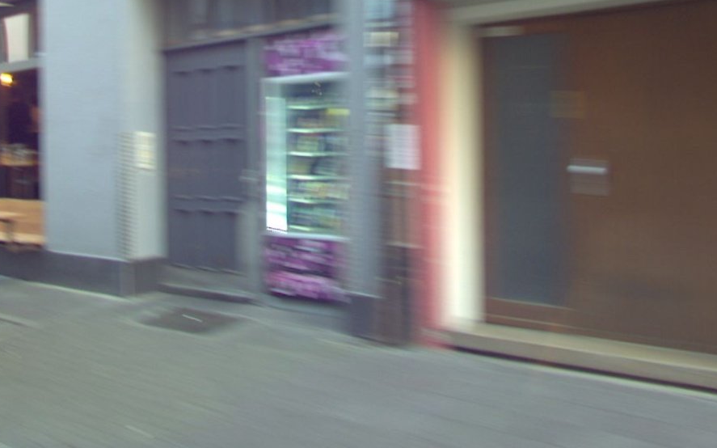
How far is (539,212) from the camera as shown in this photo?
18.3 ft

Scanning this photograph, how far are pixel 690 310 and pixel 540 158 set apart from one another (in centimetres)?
123

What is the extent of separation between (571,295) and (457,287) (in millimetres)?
695

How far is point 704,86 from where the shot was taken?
4.99 m

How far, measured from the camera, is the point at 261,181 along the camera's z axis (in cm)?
706

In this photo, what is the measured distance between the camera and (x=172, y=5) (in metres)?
7.97

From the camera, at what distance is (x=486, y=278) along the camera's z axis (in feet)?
19.0

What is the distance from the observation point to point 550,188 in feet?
18.1

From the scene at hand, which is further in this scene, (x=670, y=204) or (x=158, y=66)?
(x=158, y=66)

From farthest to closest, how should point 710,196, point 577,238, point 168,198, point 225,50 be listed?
point 168,198 > point 225,50 > point 577,238 > point 710,196

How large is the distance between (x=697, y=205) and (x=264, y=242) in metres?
3.39

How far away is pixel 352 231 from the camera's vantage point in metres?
5.97

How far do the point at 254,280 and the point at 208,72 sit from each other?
194 centimetres

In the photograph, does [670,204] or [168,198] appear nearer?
[670,204]

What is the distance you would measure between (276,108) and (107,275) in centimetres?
235

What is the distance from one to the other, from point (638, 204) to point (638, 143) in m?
0.36

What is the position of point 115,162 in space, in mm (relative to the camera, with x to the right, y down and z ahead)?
(-2326, -561, 7472)

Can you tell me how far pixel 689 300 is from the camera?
201 inches

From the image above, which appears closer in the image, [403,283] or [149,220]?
[403,283]

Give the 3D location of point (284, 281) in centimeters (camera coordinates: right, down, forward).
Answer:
(-64, 48, 690)

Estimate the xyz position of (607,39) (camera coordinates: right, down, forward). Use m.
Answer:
(1.49, -1.11, 5.25)

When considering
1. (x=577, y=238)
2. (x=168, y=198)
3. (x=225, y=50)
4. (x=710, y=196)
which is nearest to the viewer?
(x=710, y=196)

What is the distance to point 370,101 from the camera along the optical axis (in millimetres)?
5860
